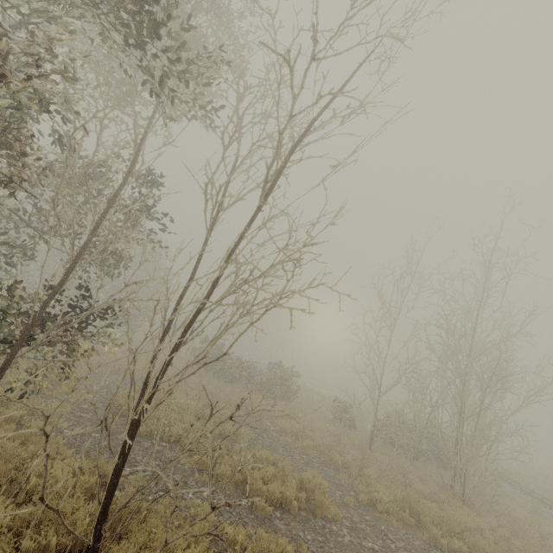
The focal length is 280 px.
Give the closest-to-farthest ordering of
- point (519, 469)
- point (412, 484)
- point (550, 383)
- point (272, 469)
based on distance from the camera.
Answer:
point (272, 469) → point (412, 484) → point (550, 383) → point (519, 469)

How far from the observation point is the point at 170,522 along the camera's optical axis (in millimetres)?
3881

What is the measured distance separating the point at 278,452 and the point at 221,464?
14.4 feet

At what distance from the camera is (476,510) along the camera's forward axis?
42.2ft

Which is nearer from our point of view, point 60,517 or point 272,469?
point 60,517

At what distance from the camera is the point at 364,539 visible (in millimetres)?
7953

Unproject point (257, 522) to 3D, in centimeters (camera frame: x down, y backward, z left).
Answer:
(628, -707, 50)

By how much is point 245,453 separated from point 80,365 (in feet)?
36.5

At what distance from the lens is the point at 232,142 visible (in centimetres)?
656

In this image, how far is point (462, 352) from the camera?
17.8m

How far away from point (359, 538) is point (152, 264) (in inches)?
1138

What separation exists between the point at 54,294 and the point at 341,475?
12902 mm

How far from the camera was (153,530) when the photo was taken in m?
5.07

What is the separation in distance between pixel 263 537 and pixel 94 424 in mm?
6627

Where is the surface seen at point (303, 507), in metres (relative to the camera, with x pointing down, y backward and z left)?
(7.11, -8.50, -0.84)

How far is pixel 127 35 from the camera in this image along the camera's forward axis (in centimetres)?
466

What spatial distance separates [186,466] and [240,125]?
10.7 meters

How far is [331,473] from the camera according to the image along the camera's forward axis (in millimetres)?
12312

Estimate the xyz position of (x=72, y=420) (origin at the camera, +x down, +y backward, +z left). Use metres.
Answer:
(4.74, -9.10, 6.73)

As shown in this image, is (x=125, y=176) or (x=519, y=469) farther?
(x=519, y=469)

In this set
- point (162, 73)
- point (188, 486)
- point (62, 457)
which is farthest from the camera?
point (188, 486)

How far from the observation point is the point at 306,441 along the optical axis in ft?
49.1

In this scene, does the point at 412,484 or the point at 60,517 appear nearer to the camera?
the point at 60,517
